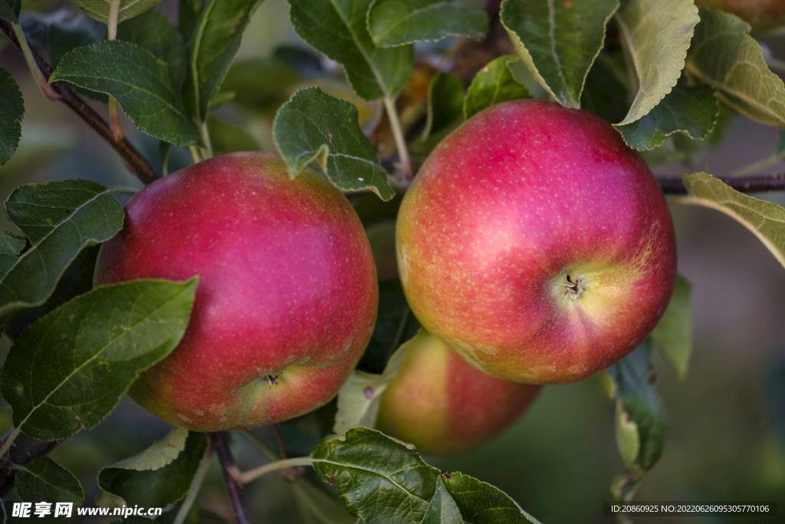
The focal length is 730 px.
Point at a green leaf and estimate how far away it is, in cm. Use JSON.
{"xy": [133, 87], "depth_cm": 19.1}
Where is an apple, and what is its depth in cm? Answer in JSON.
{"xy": [535, 243], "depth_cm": 18.0}
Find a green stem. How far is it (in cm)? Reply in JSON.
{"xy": [399, 139], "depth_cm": 23.3}
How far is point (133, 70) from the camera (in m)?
0.193
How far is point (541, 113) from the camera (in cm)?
19.7
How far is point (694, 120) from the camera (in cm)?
20.6
